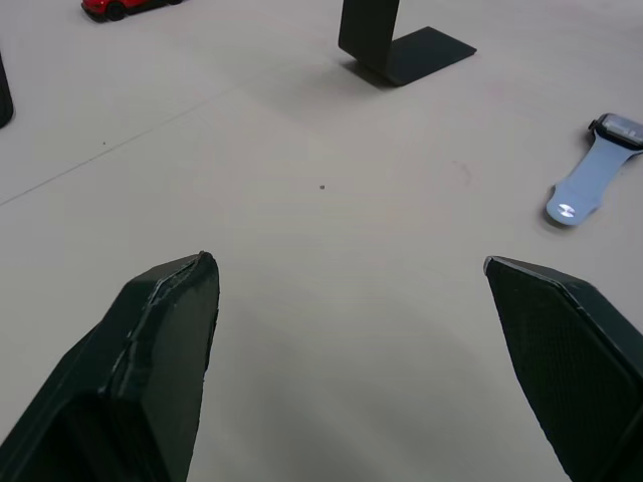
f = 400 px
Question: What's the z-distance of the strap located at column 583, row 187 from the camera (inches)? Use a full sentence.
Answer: The photo places the strap located at column 583, row 187 at a depth of 9.0 inches.

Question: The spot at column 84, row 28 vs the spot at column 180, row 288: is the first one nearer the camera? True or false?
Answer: false

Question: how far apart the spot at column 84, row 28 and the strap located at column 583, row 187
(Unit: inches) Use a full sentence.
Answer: The actual distance between the spot at column 84, row 28 and the strap located at column 583, row 187 is close to 16.4 inches.

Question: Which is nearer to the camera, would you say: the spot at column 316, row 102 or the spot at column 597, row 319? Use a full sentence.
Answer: When the spot at column 316, row 102 and the spot at column 597, row 319 are compared by distance to the camera, the closer is the spot at column 597, row 319.

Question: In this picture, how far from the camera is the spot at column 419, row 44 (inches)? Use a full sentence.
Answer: The camera is separated from the spot at column 419, row 44 by 13.2 inches.

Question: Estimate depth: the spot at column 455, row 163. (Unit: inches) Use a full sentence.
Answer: The spot at column 455, row 163 lies at roughly 9.6 inches from the camera.

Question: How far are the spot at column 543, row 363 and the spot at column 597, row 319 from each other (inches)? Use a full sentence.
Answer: The distance of the spot at column 543, row 363 from the spot at column 597, row 319 is about 0.6 inches.

